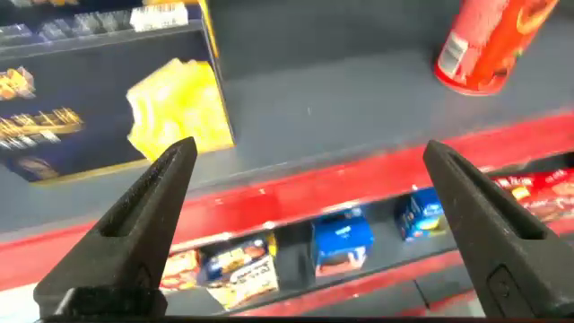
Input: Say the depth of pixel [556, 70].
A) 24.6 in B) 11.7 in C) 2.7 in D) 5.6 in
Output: B
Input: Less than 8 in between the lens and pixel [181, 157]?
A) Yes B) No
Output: A
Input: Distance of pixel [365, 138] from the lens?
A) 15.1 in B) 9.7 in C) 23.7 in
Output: B
